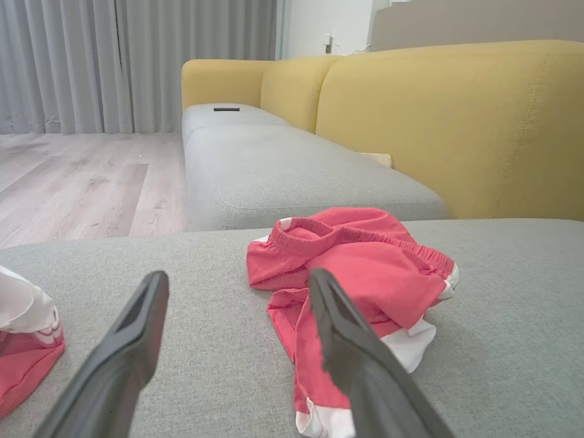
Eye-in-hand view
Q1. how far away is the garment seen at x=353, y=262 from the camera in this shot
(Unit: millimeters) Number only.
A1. 306

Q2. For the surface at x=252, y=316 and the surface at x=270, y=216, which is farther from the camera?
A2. surface at x=270, y=216

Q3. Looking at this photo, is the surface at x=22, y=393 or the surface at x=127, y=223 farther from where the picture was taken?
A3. surface at x=127, y=223

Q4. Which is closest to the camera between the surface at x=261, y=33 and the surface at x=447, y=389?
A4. surface at x=447, y=389

